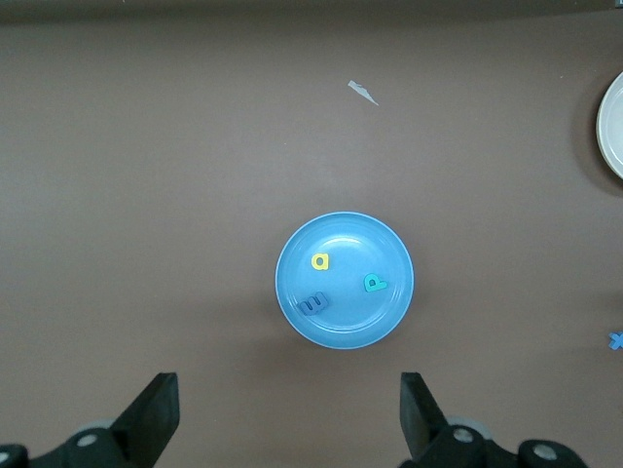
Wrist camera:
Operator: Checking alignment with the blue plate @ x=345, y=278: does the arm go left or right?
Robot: Pretty sure it's right.
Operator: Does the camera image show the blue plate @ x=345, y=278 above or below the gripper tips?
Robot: The blue plate @ x=345, y=278 appears above the gripper tips in the camera image.
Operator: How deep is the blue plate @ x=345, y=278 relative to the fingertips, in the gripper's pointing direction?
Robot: Close to 391 mm.
